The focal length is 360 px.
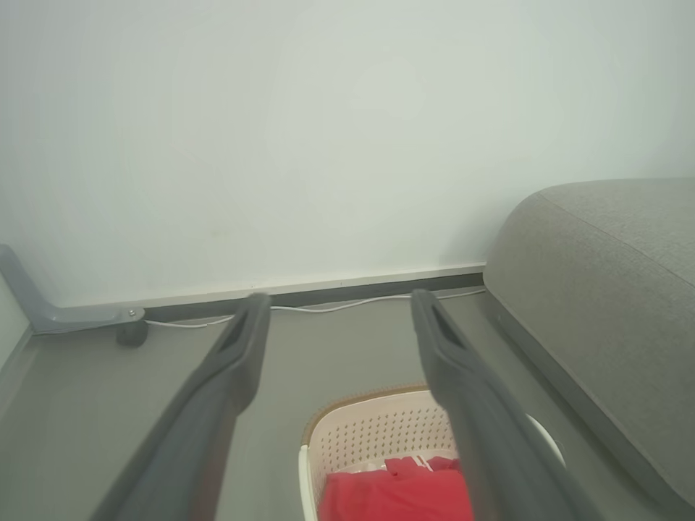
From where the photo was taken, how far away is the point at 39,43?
486mm

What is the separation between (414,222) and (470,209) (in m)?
0.142

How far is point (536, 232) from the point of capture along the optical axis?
63.1 cm

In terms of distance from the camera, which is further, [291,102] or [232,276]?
[232,276]

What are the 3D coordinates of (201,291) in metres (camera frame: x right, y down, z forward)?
(-0.326, 0.070, 0.785)

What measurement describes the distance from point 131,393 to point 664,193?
1.023 m

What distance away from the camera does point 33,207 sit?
0.601 metres

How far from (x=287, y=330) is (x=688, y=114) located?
1.087 m

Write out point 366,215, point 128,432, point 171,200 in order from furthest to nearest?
point 366,215
point 171,200
point 128,432

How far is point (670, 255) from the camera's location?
1.469 feet

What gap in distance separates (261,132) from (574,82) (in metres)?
0.636

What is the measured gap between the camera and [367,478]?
17.49 inches

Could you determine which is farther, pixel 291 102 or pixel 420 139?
pixel 420 139

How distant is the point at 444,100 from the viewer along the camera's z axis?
67.4 centimetres

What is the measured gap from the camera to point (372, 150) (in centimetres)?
69.8

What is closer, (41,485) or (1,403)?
(41,485)

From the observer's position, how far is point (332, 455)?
489mm

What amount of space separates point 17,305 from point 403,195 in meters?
0.798

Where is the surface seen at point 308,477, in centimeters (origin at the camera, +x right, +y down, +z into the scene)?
(-4.0, 22.9, 35.4)

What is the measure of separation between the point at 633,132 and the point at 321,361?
0.898 meters

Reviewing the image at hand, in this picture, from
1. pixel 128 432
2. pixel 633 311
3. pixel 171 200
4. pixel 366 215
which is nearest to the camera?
pixel 633 311

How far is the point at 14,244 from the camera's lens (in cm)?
62.5

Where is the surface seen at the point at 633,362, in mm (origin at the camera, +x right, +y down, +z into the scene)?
(391, 139, 455)
